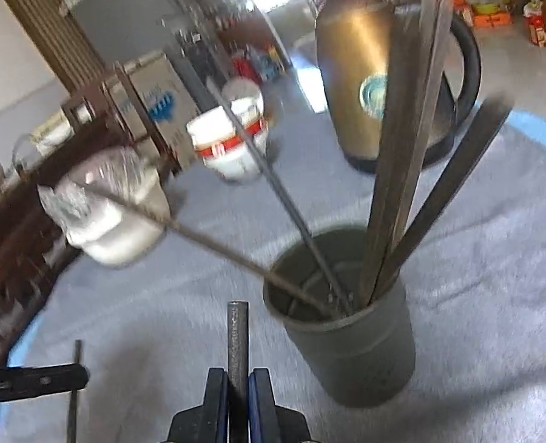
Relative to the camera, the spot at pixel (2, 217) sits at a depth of 22.2 in.
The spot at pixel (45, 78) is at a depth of 81.1 in.
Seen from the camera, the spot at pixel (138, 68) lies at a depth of 78.5 in.
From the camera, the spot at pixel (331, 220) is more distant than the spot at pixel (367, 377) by 8.4 in.
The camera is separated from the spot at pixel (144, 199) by 20.7 in.
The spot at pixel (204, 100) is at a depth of 109.6 in.
